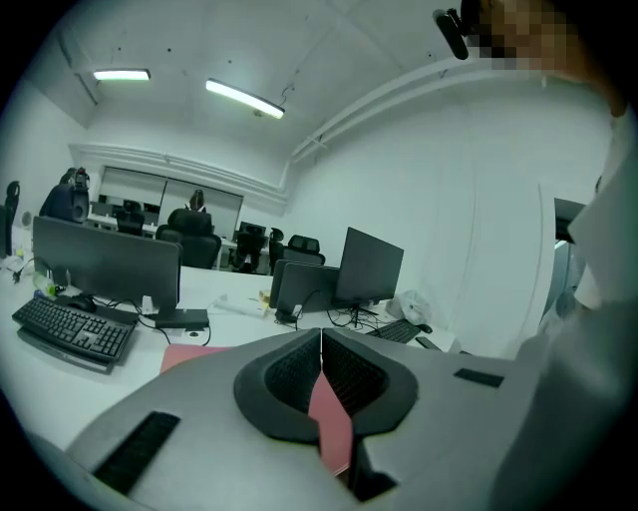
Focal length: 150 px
point x=312, y=228 depth estimate	8.1 feet
point x=414, y=152 depth estimate	4.0 feet
point x=241, y=276 depth estimate	3.4 feet
